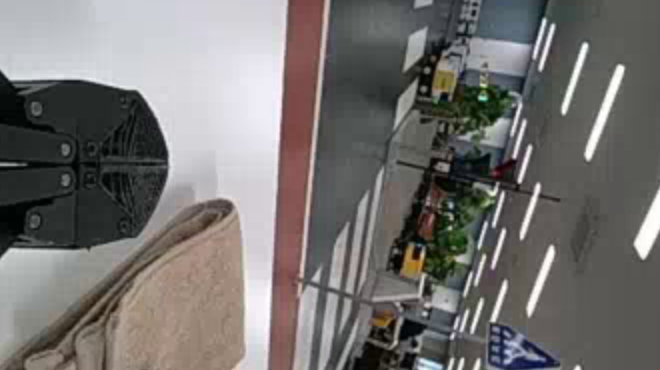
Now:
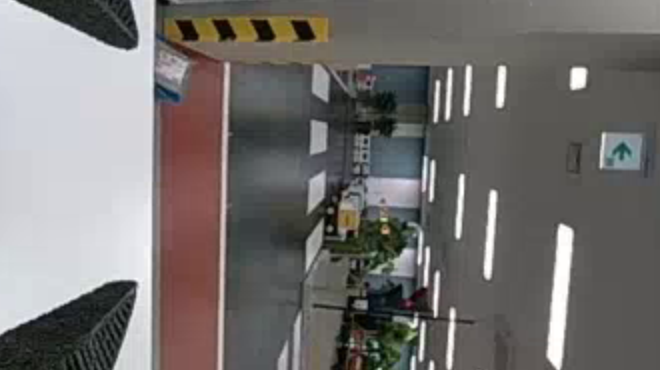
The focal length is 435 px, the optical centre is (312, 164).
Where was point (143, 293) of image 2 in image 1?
[274, 136]
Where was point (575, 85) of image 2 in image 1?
out of view
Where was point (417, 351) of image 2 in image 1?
[491, 217]
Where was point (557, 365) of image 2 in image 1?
[642, 253]
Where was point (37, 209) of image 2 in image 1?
[196, 49]
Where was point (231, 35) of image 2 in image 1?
out of view
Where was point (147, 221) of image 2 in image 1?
[280, 68]
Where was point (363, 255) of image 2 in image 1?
[453, 119]
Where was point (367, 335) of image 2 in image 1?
[444, 195]
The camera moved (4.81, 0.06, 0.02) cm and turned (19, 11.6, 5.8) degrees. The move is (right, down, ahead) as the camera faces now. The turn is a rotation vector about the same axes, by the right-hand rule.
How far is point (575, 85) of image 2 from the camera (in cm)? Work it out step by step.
Same point in image 1: out of view, so can't triangulate
Depth ≈ 366.8 cm
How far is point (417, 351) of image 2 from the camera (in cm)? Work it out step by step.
Same point in image 1: (491, 217)
Lens distortion: small
Corrected for the turn = (491, 217) rotated by (-19, -11.6, -5.8) degrees = (418, 352)
Disparity in x = 418 − 417 = 1 px, too small to triangulate
Depth ≈ 1236.2 cm
